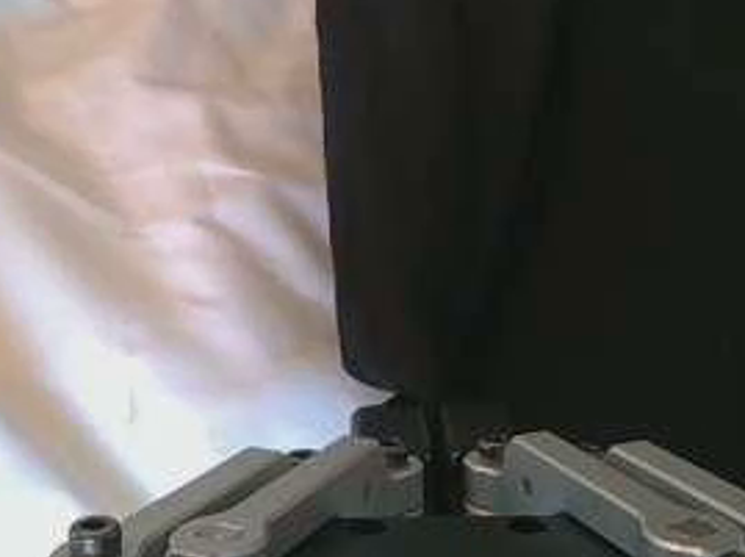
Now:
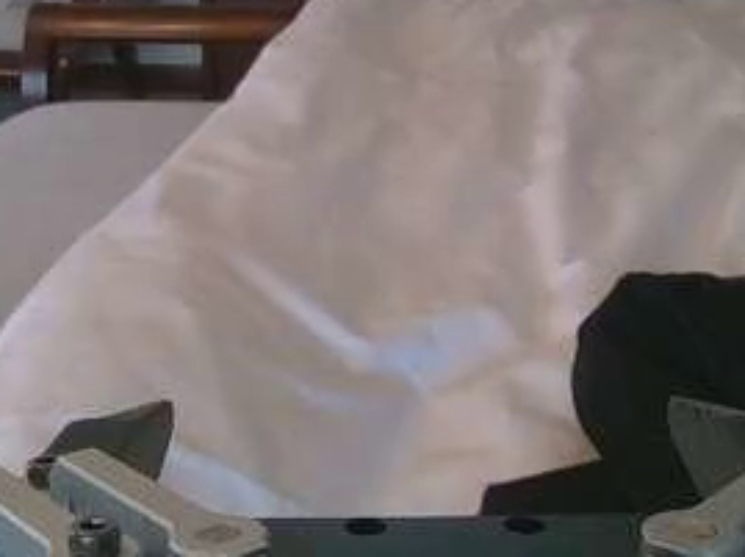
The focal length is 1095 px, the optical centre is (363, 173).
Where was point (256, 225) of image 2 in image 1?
out of view
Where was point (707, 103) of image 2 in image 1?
out of view
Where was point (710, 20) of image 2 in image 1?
out of view
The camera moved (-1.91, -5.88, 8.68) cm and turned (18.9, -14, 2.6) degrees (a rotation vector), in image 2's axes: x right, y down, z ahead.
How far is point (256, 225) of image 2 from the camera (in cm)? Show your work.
Same point in image 1: out of view, so can't triangulate
Estimated depth: about 60.0 cm
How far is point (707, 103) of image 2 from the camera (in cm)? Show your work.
Same point in image 1: out of view, so can't triangulate
Estimated depth: about 94.0 cm
